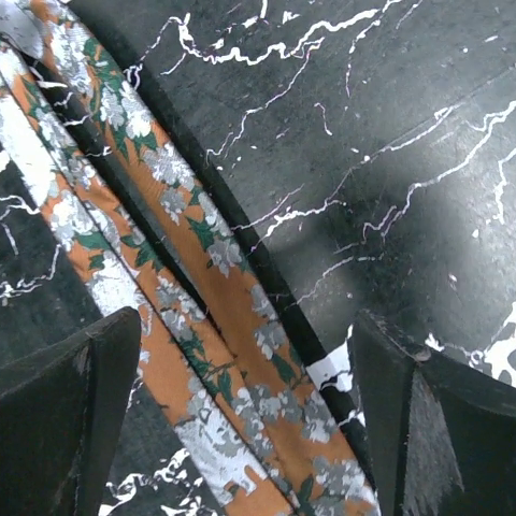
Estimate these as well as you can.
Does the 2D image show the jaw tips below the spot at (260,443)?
no
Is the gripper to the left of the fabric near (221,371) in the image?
no
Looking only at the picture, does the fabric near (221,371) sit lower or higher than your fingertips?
lower
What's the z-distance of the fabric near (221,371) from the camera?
20.1 centimetres
